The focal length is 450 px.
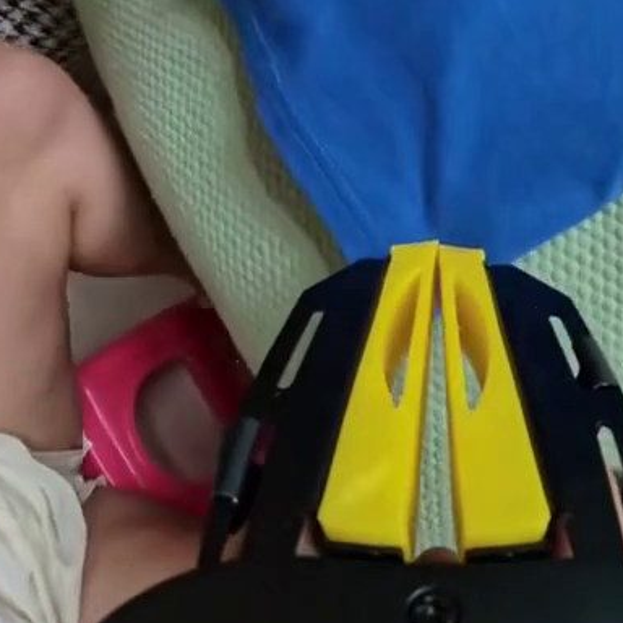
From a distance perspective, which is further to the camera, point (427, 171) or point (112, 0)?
point (112, 0)

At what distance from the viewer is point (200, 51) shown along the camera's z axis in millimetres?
211

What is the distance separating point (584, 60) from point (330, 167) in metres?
0.117

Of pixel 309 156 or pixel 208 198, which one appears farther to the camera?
pixel 208 198

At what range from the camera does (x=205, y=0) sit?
20.6 cm

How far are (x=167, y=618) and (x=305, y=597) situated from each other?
19mm

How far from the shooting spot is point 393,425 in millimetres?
76

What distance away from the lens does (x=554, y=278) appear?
0.561 ft

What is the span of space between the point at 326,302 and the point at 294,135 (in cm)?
11.4

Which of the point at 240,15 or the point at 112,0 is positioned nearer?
the point at 240,15

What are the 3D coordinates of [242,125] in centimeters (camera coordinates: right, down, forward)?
(-3.6, -8.6, 20.9)

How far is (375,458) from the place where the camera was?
0.071 m

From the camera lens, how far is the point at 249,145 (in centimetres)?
20.9

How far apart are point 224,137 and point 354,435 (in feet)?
0.592

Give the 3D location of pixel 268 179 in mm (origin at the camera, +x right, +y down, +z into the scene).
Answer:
(-22, -60, 209)

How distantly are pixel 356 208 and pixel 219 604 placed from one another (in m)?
0.157

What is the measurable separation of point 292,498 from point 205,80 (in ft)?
0.685

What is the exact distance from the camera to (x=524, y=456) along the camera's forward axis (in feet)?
0.212

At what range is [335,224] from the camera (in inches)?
7.35

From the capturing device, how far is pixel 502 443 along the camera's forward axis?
68mm

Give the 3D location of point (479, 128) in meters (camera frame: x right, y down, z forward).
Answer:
(0.065, -0.074, 0.164)

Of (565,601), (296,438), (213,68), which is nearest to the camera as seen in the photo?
(565,601)

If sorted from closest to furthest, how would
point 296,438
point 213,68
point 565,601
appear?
1. point 565,601
2. point 296,438
3. point 213,68
